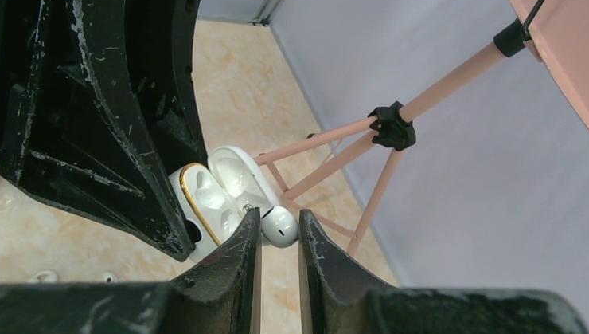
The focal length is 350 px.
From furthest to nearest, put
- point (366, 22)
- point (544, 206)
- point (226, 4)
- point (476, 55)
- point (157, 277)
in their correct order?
point (226, 4)
point (366, 22)
point (544, 206)
point (157, 277)
point (476, 55)

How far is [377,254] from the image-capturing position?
69.1cm

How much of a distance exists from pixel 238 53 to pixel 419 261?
0.564 metres

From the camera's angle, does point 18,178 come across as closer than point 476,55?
Yes

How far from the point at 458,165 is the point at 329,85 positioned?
32.0 centimetres

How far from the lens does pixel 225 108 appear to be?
25.09 inches

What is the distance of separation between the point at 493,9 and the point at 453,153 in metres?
0.231

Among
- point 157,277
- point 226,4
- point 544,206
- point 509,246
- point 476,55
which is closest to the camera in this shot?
point 476,55

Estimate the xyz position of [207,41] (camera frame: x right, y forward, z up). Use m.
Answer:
(-0.176, 0.690, 0.253)

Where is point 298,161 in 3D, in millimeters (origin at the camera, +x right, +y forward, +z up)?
(8, 682, 11)

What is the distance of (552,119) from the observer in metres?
0.490

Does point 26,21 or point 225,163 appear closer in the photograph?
point 26,21

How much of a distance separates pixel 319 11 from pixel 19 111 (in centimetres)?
71.4

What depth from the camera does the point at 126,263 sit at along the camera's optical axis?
1.418 ft

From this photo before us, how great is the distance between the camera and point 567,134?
1.577 ft

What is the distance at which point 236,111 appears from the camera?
0.650 metres

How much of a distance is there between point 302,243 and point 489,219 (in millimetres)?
573

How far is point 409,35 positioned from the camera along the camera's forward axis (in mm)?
619

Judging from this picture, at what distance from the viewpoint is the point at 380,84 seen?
67.8 cm

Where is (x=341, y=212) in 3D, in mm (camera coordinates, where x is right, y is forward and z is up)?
(92, 684, -90)

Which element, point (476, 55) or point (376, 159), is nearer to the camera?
point (476, 55)

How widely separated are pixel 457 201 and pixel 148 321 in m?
0.654

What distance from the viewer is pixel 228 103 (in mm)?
646
